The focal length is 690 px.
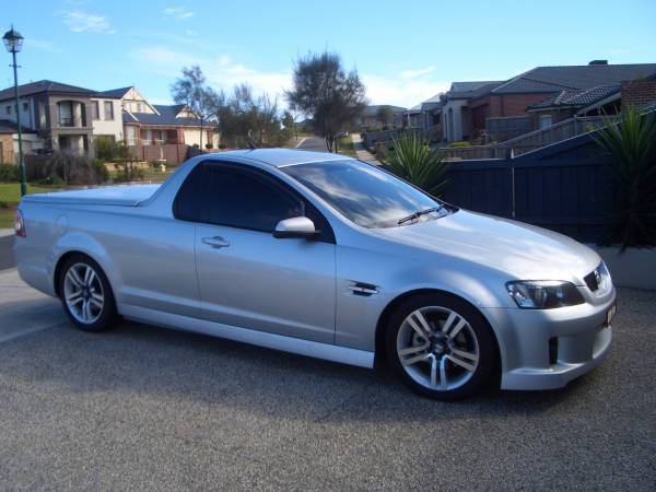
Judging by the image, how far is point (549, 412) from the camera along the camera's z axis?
416cm

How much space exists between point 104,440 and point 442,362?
2.09 metres

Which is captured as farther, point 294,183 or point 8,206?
point 8,206

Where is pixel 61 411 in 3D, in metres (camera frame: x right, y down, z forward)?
(-1.72, 1.07, 4.43)

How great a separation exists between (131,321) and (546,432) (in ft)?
13.2

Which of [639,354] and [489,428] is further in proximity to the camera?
[639,354]

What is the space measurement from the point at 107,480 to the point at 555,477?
2.26 meters

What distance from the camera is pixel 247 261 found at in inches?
197

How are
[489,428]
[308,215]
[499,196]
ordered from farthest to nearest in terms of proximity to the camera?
[499,196] > [308,215] > [489,428]

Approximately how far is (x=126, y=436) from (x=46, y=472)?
1.65ft

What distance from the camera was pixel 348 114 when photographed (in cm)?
4106

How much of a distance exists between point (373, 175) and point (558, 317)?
2.28 m

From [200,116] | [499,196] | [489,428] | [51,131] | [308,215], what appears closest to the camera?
[489,428]

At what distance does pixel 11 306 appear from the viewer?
7367 mm

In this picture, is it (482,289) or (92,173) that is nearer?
(482,289)

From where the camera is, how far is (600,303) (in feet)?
14.5

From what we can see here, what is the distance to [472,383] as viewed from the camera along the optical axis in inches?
167

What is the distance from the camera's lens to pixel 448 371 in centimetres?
439

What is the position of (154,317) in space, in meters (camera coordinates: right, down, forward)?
(-1.43, 0.59, 5.66)

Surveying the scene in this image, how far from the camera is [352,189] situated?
5.30 metres

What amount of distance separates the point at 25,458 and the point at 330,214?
2.41 meters

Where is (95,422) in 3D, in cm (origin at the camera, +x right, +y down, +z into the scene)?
(-143, 109, 424)

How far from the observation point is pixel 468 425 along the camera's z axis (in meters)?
4.02
